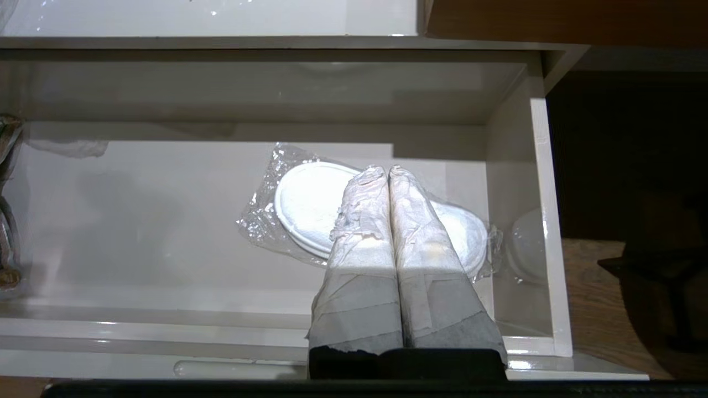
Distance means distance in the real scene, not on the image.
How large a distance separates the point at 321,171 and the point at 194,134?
0.698 ft

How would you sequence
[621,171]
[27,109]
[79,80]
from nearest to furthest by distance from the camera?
[79,80] < [27,109] < [621,171]

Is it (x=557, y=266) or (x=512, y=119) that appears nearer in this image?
(x=557, y=266)

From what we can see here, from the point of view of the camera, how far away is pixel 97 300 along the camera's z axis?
1.536 feet

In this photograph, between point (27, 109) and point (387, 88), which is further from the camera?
point (27, 109)

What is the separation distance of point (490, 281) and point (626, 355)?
0.600 metres

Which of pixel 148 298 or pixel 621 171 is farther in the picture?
pixel 621 171

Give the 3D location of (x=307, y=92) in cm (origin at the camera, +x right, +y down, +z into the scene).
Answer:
(-6.2, -13.4, 43.1)

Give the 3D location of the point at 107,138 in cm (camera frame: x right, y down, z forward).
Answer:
(-37.7, -9.7, 52.5)

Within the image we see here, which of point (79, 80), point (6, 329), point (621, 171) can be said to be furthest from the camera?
point (621, 171)

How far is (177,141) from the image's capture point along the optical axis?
524 mm

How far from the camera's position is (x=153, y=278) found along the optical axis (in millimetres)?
474

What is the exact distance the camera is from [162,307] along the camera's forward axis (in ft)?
1.525

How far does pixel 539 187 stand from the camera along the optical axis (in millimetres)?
349

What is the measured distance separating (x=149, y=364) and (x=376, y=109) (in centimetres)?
37.3

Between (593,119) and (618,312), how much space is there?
19.43 inches

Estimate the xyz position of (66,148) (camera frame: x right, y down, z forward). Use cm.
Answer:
(-43.6, -8.2, 52.2)

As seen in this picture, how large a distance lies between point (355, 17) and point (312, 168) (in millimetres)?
202

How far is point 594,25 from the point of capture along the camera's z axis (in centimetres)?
29.2

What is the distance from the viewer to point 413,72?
1.238 ft

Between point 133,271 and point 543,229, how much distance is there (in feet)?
1.662

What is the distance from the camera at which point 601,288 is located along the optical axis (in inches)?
33.02

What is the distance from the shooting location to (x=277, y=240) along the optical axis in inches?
18.88
